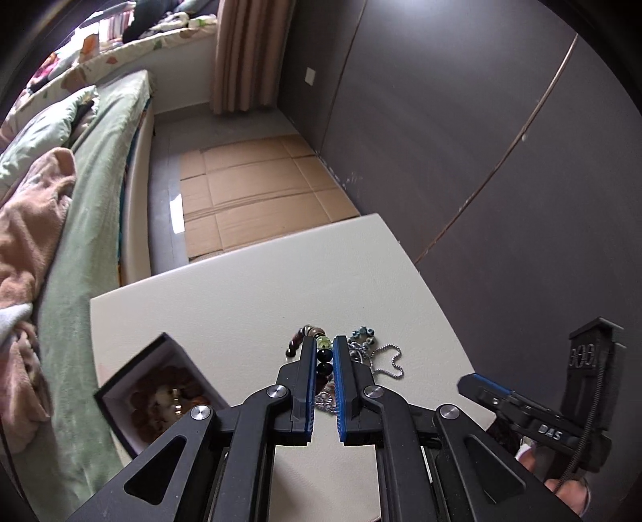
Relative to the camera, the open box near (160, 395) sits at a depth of 179 millimeters.
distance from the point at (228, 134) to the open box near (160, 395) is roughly 1345 millimeters
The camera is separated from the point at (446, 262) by 667 millimeters.
